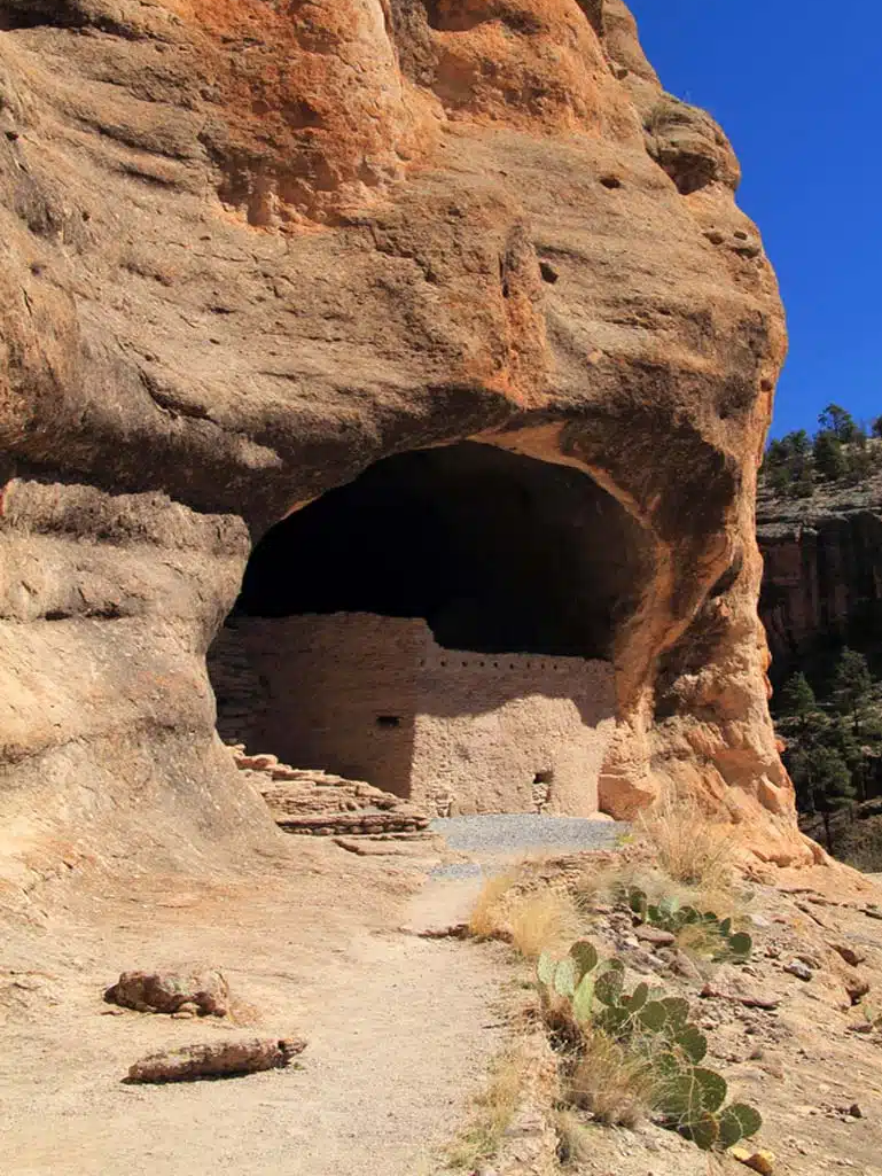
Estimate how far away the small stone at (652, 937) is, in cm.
822.7
